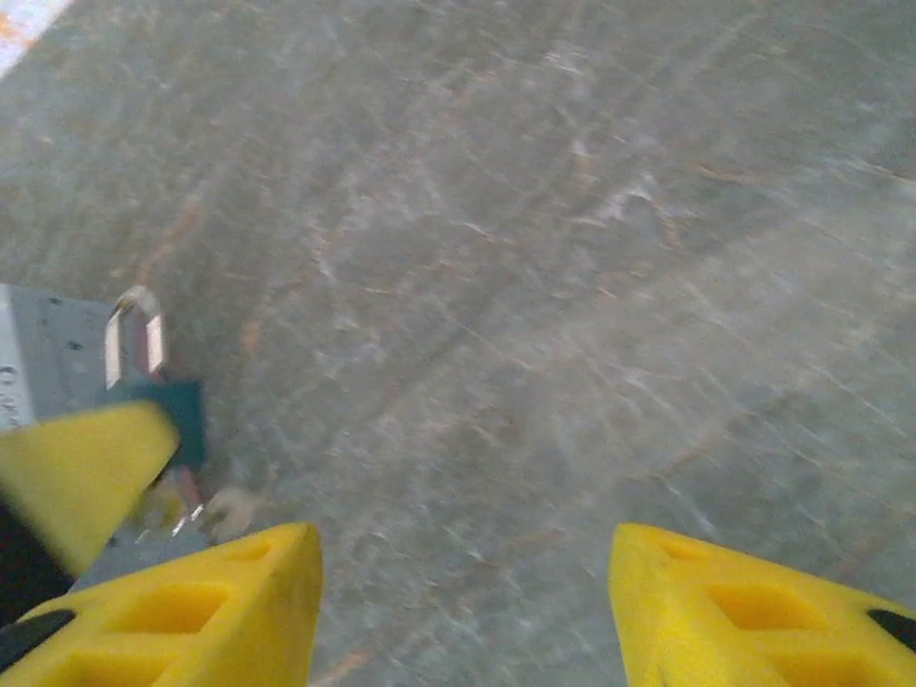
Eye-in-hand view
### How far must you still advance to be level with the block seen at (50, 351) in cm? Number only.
18.6

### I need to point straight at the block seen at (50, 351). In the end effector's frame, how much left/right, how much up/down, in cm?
left: 21.4; down: 5.8

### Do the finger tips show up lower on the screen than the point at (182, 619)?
no

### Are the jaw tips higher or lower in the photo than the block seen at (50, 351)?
lower

